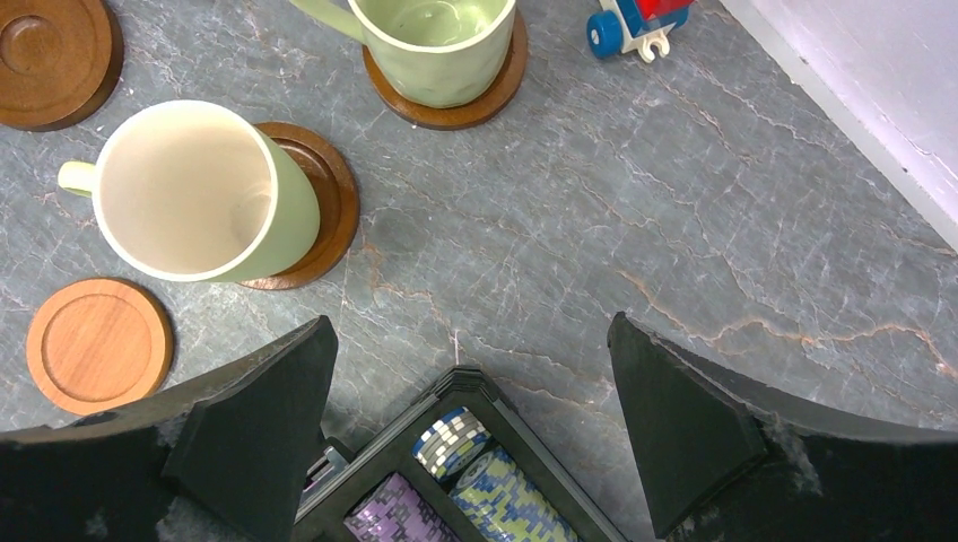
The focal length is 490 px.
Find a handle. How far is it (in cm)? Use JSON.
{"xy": [78, 172], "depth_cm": 22.8}
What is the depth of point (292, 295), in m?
0.324
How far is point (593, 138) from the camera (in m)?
0.334
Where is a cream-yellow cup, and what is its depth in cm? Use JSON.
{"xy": [201, 192], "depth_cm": 28.1}
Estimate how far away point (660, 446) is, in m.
0.110
